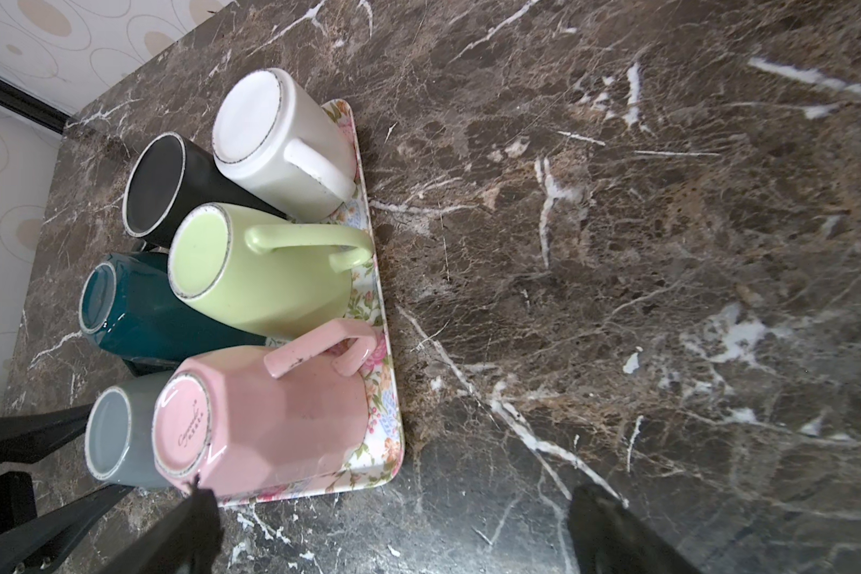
If you read the image row by row starting at the bottom edge, which of the pink mug seen at column 260, row 413 or the green mug seen at column 260, row 271 comes up first?
Options: the green mug | the pink mug
the pink mug
Counting pixel rows from the top of the image, which of the green mug seen at column 260, row 271 or the pink mug seen at column 260, row 413 has the higher row index?
Options: the pink mug | the green mug
the pink mug
